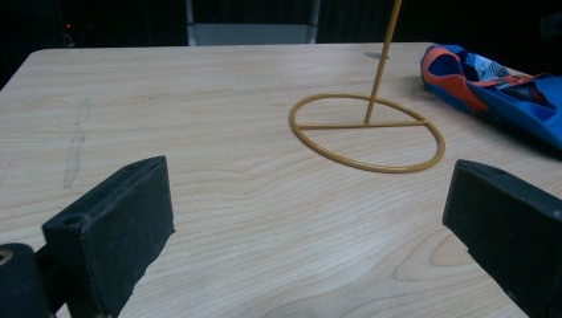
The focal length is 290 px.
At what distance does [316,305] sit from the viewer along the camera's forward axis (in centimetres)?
14.6

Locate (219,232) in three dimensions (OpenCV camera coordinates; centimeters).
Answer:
(-3.8, 4.5, 17.8)

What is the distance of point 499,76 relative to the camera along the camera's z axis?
0.432 m

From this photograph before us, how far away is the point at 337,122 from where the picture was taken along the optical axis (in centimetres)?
31.1

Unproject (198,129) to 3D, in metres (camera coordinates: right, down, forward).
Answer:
(-0.079, -0.029, 0.275)

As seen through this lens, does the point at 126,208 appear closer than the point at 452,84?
Yes

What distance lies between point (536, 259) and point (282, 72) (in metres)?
0.398

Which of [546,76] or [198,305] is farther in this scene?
[546,76]

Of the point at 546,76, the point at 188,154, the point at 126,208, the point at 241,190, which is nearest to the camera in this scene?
the point at 126,208

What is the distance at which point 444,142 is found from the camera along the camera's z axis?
288mm

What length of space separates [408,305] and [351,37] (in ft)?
8.664

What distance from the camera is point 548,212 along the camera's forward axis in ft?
0.206

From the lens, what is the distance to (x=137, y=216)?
71 millimetres

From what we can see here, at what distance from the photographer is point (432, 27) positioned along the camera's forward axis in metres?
1.395

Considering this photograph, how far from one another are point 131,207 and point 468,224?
93 millimetres

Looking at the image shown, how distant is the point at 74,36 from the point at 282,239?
190.4cm

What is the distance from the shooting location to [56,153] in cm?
22.9
